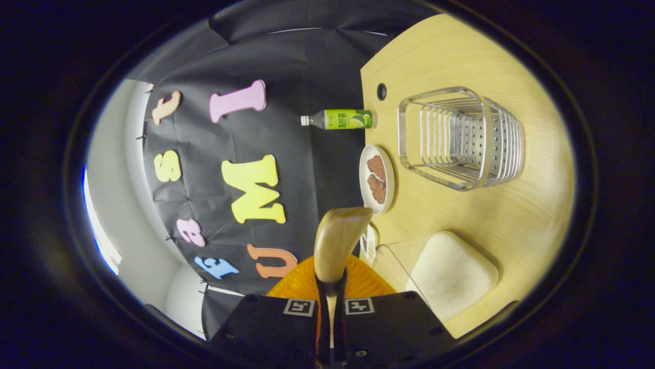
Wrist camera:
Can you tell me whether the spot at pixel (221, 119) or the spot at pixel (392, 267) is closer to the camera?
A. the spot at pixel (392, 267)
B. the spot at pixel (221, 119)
A. the spot at pixel (392, 267)
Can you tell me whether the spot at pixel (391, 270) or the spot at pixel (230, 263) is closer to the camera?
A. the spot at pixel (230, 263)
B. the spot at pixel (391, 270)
B. the spot at pixel (391, 270)
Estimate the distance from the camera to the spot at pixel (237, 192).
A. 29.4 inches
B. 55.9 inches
A. 29.4 inches
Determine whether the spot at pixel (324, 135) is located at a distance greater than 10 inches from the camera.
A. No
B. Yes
B. Yes
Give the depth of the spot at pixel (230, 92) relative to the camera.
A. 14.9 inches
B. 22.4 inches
B. 22.4 inches
